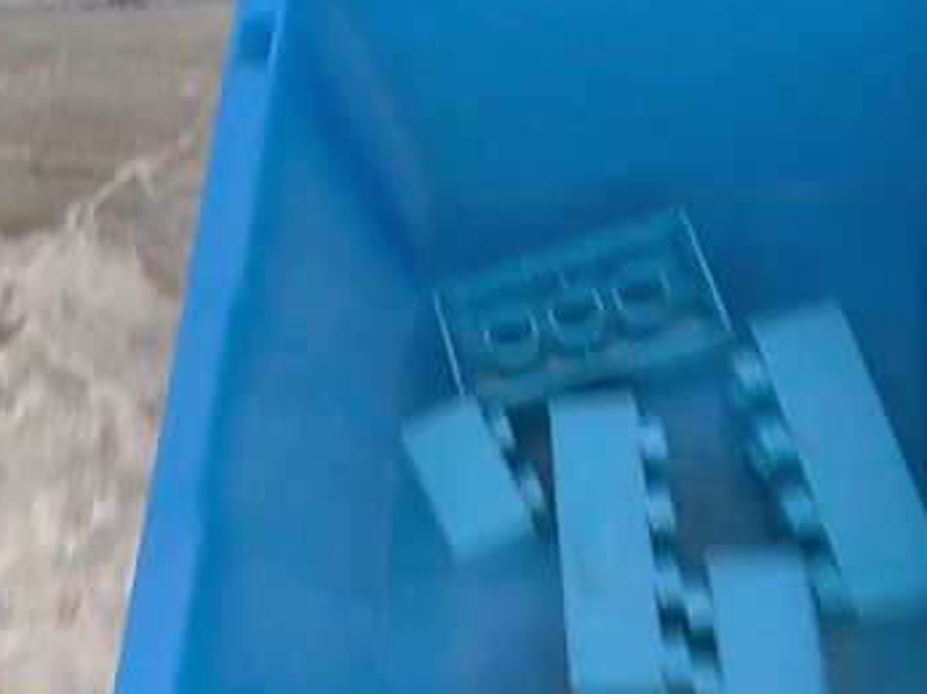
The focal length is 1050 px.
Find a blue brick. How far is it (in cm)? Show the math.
Pixel: (826, 452)
Edges: (769, 317), (895, 618)
Apparent size = √((895 − 769)² + (618 − 317)²) = 326 px
True size ≈ 6.6 cm
Depth = focal length × true size / apparent size = 1050 × 6.6 / 326 = 21.3 cm
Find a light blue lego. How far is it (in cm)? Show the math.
Pixel: (618, 300)
Edges: (450, 351), (710, 277)
Apparent size = √((710 − 450)² + (351 − 277)²) = 270 px
True size ≈ 6.3 cm
Depth = focal length × true size / apparent size = 1050 × 6.3 / 270 = 24.5 cm
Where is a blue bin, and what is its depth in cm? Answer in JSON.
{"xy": [861, 41], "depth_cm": 20.4}
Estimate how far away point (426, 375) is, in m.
0.277
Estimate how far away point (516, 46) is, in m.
0.223
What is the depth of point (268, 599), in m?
0.192
